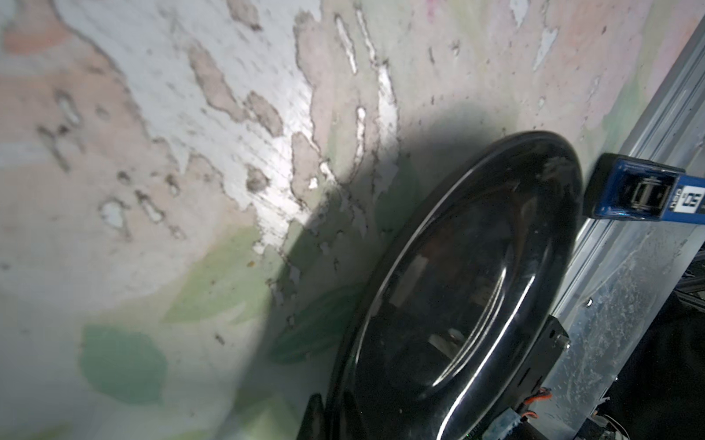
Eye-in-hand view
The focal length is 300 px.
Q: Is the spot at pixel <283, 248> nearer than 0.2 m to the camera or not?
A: yes
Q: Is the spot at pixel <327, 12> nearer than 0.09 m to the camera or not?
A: yes
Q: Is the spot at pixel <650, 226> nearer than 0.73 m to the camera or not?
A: yes
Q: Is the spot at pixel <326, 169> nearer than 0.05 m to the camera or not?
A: no
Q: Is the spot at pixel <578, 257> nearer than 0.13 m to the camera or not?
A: no
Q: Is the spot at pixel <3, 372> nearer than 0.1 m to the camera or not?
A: yes
